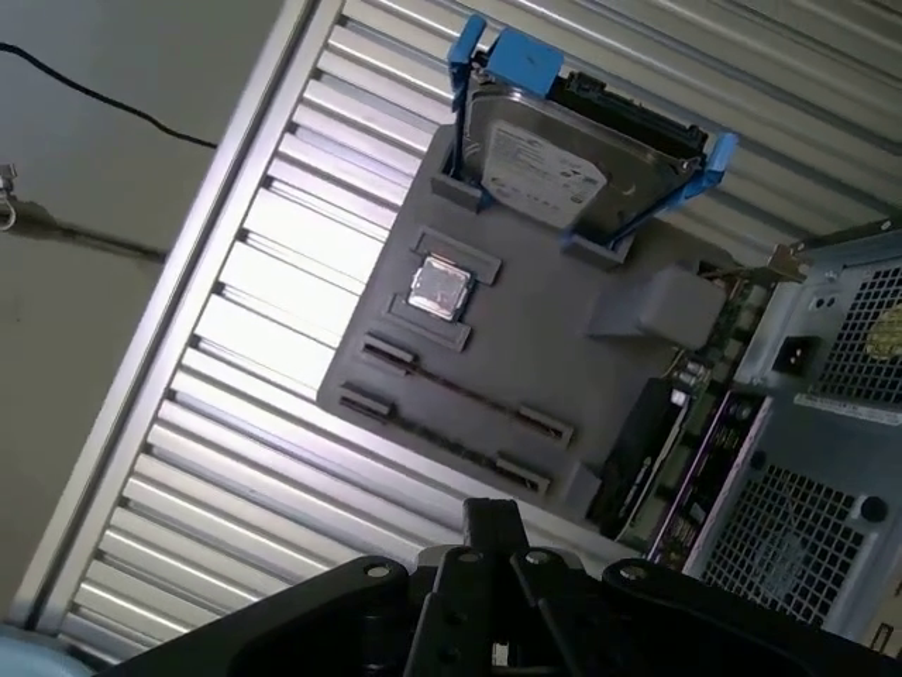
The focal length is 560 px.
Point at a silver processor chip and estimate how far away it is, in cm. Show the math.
Location: (440, 288)
Opposite edges: (415, 276), (465, 299)
Size in pixels = √((465 − 415)² + (299 − 276)²) = 55 px
True size ≈ 3.5 cm
Distance from the camera = focal length × true size / size in pixels = 560 × 3.5 / 55 = 35.6 cm
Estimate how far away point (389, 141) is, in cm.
37.1
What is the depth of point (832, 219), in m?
0.372
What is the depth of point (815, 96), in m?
0.371
